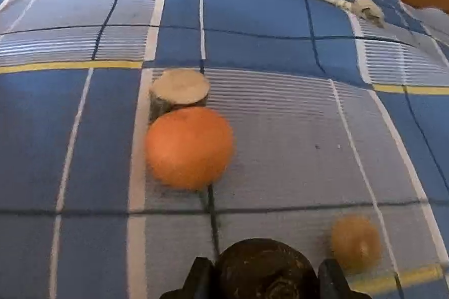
With the gripper opened to 1 centimeter, will the small brown fruit at x=356, y=241 fit between the fingers? True or false? -> false
Which sits further from the lens, the short wooden stump at x=179, y=93 or the dark round fruit at x=265, y=289? -> the short wooden stump
How far is the plug at x=368, y=10 from the small brown fruit at x=356, y=241? -> 26.7 centimeters
